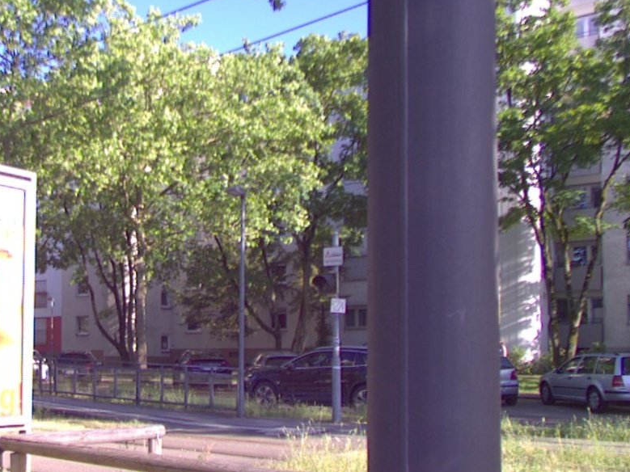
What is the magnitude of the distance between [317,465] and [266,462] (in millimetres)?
961

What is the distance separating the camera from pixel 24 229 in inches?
234

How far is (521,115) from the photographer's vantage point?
7.30 feet

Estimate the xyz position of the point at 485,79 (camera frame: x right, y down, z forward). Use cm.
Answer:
(38, -35, 210)

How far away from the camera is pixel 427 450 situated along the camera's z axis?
37.3 feet

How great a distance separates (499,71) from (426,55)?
0.58 feet

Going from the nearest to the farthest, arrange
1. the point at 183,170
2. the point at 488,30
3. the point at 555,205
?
1. the point at 488,30
2. the point at 183,170
3. the point at 555,205

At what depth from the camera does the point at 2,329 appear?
5.70 metres

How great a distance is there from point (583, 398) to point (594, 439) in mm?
9069

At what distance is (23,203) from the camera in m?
5.98

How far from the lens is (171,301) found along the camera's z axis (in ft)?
156

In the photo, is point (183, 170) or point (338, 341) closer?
point (183, 170)

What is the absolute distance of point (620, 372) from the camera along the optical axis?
20.8 m

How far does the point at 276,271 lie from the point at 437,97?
45.7 metres

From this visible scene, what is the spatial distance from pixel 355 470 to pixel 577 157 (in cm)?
2450

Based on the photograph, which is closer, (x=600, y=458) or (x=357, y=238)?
(x=600, y=458)

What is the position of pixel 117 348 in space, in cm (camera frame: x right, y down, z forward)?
(-1052, 582, 4219)

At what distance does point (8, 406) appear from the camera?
18.5 feet

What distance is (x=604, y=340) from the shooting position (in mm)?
42275

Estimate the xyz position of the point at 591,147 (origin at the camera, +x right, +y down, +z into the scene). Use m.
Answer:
(9.50, -2.90, 32.09)

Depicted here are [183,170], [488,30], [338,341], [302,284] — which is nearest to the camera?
[488,30]

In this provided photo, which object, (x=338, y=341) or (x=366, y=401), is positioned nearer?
(x=366, y=401)

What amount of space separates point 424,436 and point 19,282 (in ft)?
25.2
